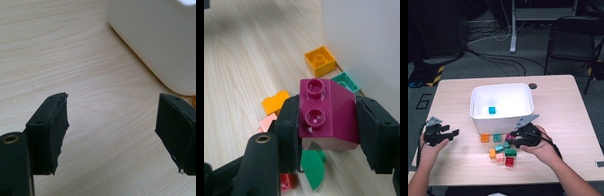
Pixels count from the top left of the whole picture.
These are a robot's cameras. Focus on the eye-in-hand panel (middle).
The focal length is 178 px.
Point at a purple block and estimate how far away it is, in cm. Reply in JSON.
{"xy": [328, 112], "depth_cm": 8.3}
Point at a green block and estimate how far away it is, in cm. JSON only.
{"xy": [346, 82], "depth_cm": 22.2}
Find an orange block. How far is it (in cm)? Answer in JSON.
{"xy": [319, 60], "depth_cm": 24.6}
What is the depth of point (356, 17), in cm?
14.9
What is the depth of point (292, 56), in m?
0.27
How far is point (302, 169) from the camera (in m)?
0.16
